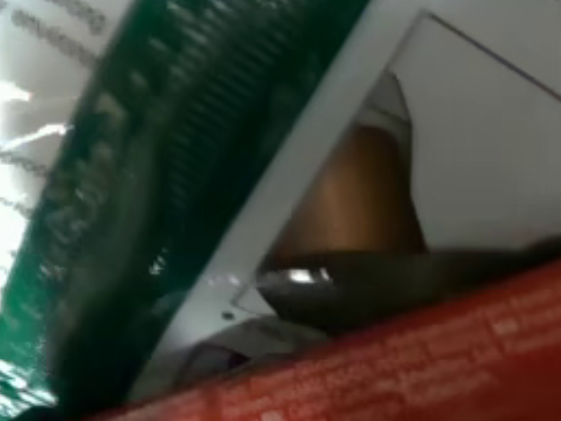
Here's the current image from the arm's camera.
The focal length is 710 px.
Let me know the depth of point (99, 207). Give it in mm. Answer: 81
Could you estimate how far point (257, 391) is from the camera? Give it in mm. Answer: 78
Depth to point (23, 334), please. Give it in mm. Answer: 89
